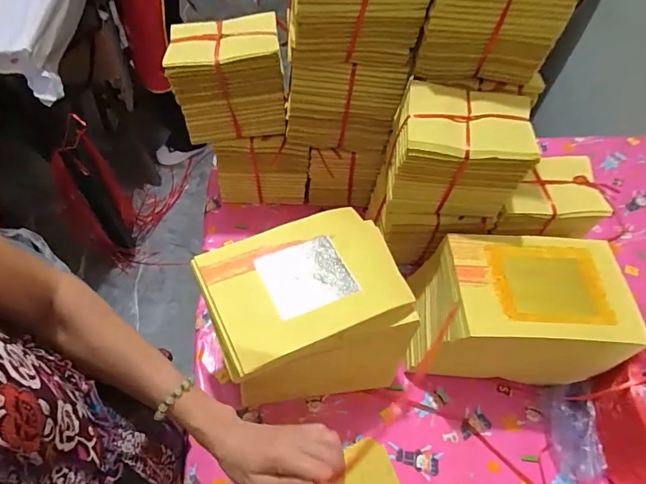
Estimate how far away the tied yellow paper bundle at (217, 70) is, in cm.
66.2
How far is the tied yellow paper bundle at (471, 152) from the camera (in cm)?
59.3
